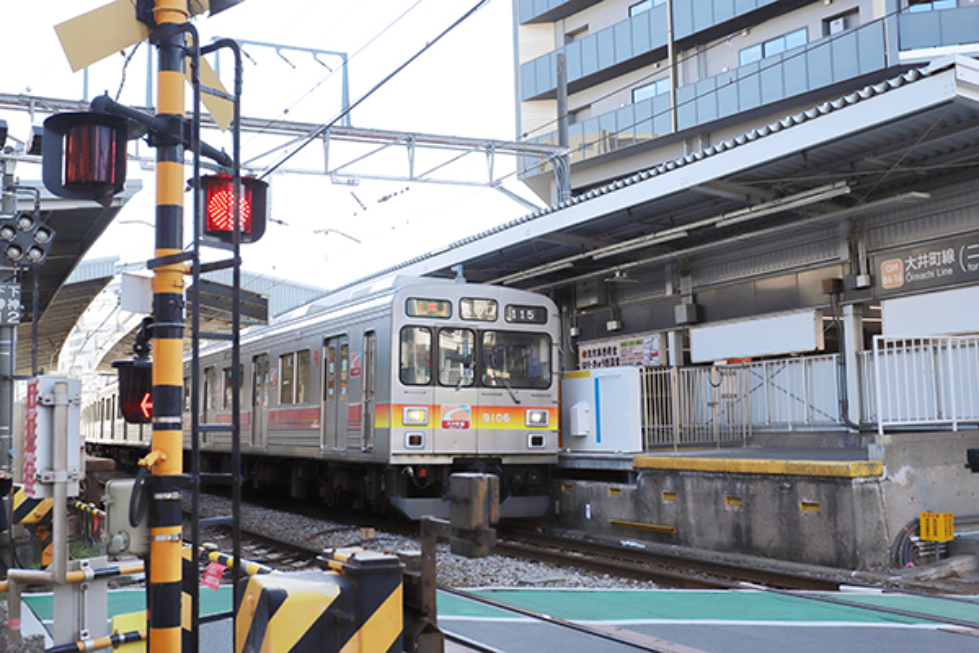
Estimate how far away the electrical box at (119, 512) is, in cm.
436.3
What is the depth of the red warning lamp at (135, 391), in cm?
456.2
